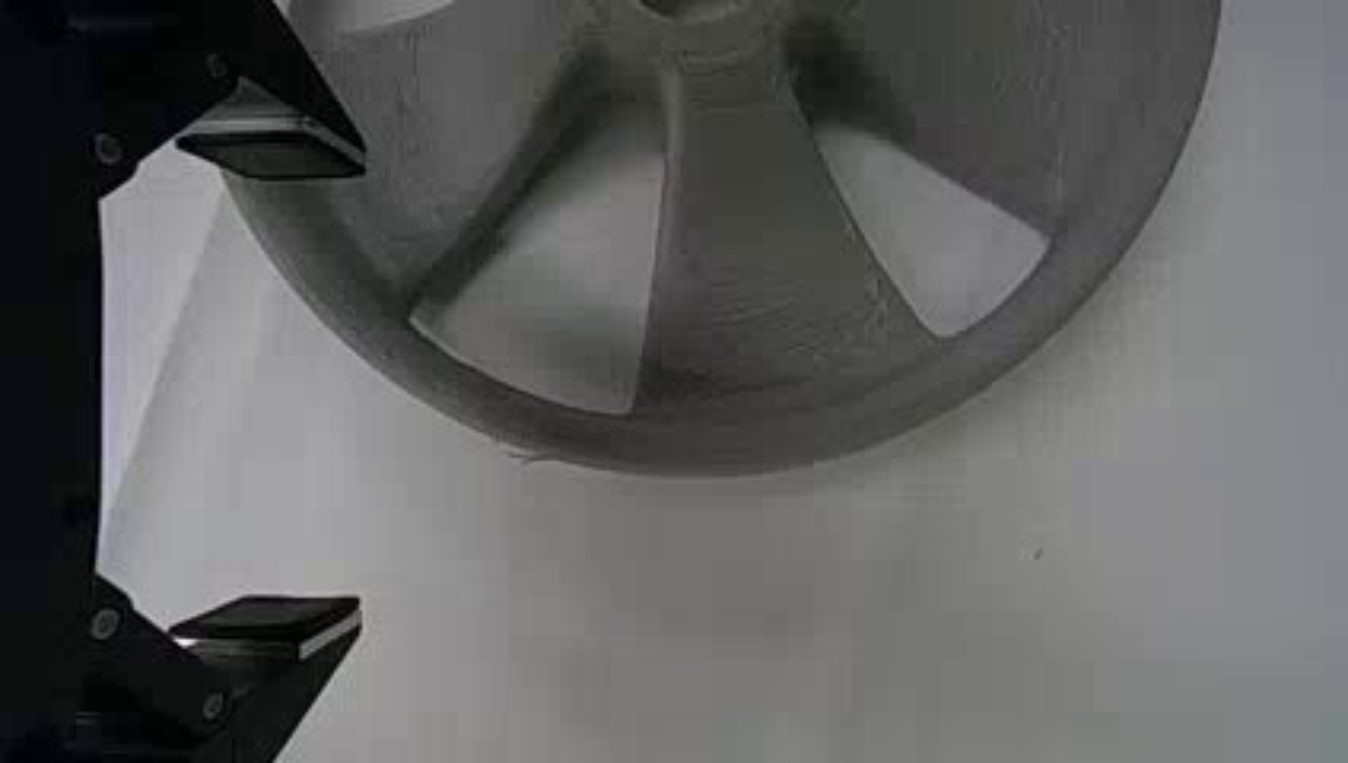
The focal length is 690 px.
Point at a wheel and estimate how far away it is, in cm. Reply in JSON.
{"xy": [1038, 93], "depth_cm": 21.2}
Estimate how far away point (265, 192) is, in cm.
18.8
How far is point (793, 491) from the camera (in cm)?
22.7
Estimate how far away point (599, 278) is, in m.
0.231
